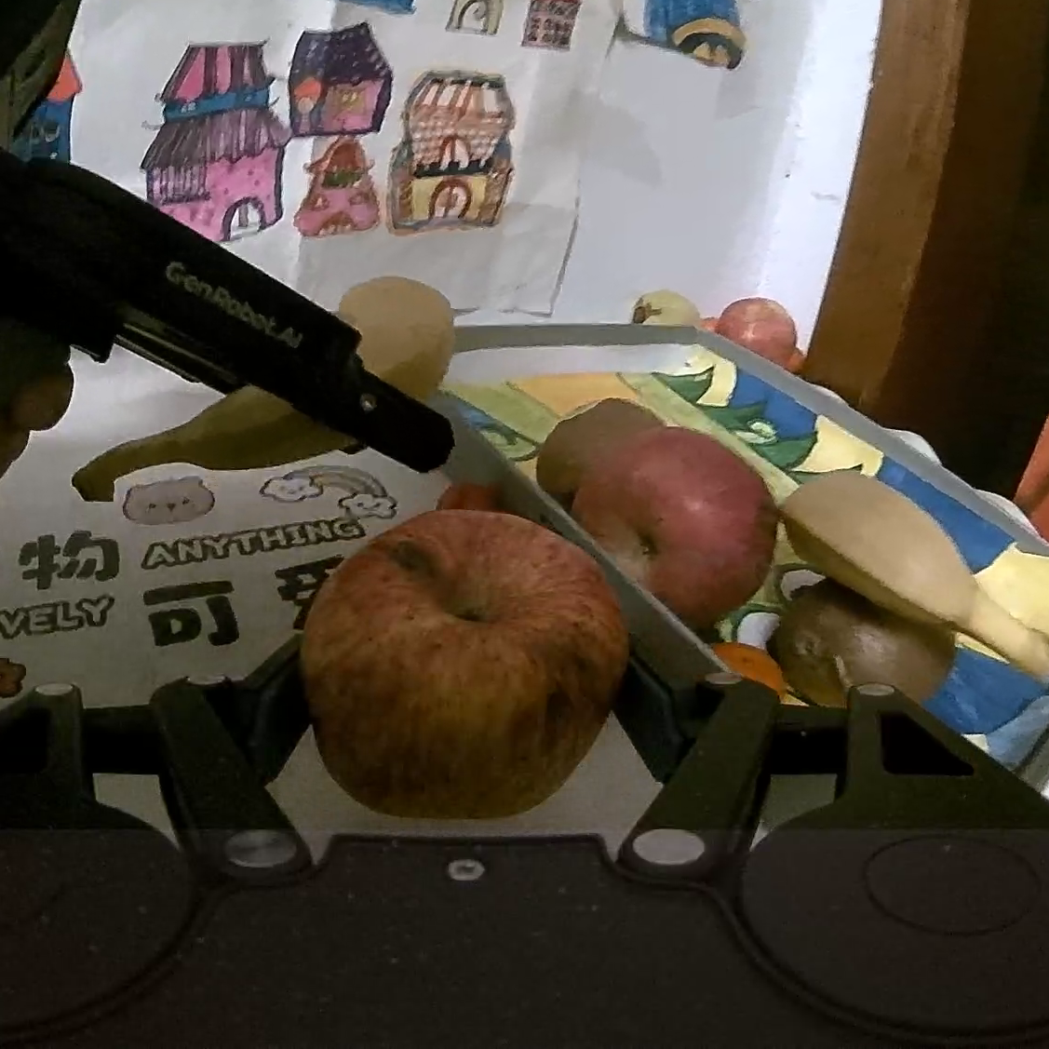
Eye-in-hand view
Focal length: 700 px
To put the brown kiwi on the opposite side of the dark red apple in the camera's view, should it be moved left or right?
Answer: Left
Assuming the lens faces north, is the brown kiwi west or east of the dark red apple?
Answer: East
